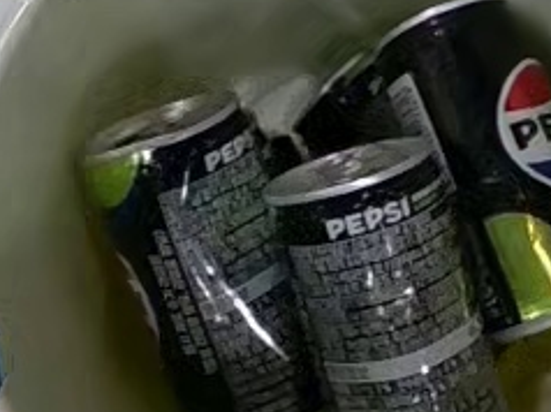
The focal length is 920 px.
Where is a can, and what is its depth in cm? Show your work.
Location: (420, 408)
Edge pixels: (317, 358), (475, 312)
Size in pixels = √((475 - 317)² + (358 - 312)²) = 165 px
Real size ≈ 4.7 cm
Distance from the camera = focal length × real size / size in pixels = 920 × 4.7 / 165 = 26.2 cm
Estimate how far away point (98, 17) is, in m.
0.267
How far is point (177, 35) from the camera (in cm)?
32.6
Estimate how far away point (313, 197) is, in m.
0.252
